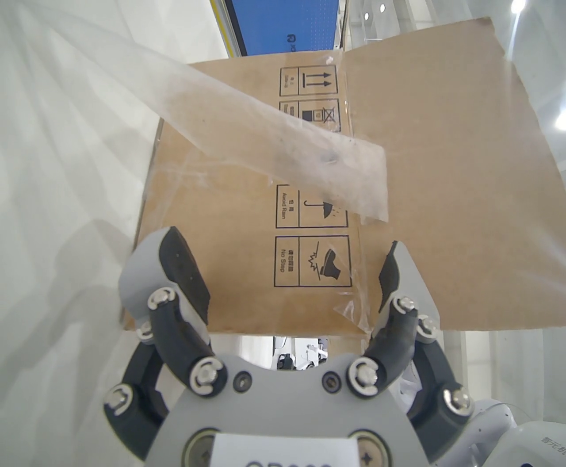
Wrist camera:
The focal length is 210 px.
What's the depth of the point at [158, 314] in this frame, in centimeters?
7.4cm, roughly.
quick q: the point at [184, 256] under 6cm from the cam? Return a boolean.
false
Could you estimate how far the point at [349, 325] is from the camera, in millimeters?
Estimated at 122mm.
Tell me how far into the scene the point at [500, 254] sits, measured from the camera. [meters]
That's 0.110m.
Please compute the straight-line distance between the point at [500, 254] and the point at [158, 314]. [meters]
Approximately 0.168m.
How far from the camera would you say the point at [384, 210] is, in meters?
I'd estimate 0.133m.
